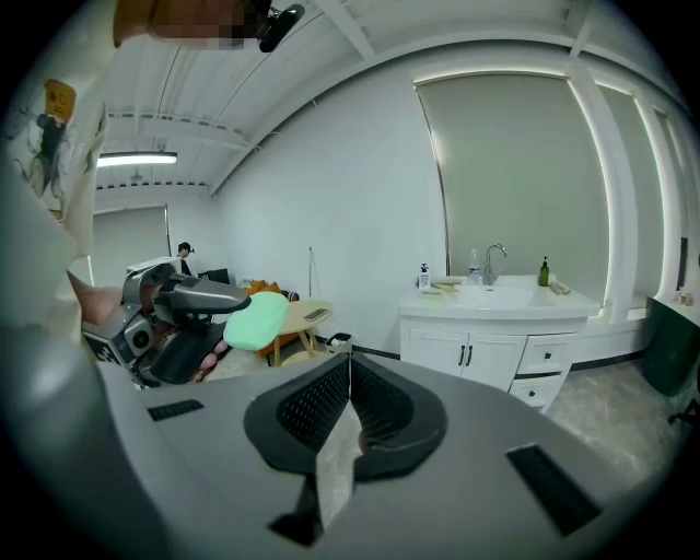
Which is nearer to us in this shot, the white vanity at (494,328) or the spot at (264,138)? The white vanity at (494,328)
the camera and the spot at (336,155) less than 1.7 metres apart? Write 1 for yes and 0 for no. 1
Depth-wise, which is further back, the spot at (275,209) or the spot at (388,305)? The spot at (275,209)
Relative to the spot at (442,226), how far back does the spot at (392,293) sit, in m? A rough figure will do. 0.3 metres
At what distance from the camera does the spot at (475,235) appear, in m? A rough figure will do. 1.0 metres
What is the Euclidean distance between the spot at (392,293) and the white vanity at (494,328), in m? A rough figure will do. 0.8 metres
